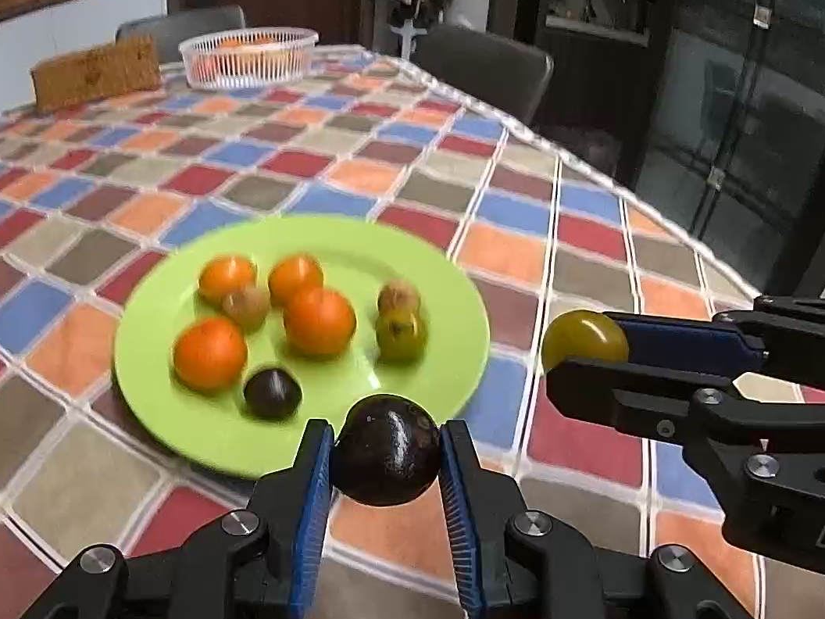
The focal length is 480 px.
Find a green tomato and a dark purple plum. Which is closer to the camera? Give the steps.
Green tomato: at (401, 334), depth ≈ 25.7 cm
Dark purple plum: at (386, 450), depth ≈ 10.7 cm
Comparison: 10.7 < 25.7
Answer: dark purple plum
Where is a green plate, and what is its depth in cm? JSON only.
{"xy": [437, 397], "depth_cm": 23.7}
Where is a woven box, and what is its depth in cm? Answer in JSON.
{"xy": [96, 73], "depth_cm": 68.9}
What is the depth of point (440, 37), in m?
0.822
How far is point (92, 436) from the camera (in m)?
0.218
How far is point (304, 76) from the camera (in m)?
0.801
